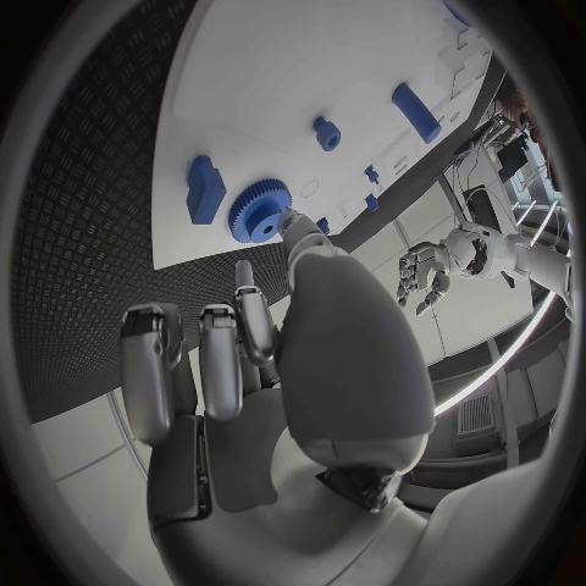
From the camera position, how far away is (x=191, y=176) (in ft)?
0.26

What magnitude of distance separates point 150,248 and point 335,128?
160mm

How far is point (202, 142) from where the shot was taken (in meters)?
0.07

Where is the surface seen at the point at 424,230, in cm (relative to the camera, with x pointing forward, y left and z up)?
(106.0, -113.4, 41.8)

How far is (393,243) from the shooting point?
1.28 m

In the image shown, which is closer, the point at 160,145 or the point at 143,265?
the point at 160,145

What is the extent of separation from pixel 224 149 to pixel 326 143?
0.211 feet

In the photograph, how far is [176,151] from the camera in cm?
6.5

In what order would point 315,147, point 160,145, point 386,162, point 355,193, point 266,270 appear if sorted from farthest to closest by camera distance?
point 266,270
point 355,193
point 386,162
point 315,147
point 160,145

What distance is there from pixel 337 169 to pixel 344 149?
0.03 m

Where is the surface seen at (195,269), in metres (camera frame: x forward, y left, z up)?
(0.183, 0.113, 0.023)

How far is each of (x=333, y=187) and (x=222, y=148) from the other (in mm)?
154

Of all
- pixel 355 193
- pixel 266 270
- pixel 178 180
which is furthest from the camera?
pixel 266 270

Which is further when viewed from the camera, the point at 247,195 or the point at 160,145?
the point at 247,195

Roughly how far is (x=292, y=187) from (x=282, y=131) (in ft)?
0.20

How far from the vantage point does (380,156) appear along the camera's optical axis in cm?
17.0

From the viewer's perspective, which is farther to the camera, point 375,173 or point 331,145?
point 375,173

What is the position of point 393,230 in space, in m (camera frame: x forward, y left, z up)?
(1.252, -0.939, 0.446)

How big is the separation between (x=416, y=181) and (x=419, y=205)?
0.90 m

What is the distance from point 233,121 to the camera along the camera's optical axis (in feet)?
0.23

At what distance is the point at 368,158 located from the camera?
6.55 inches

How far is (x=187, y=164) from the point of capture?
0.249ft

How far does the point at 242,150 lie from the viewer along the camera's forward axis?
0.295 ft
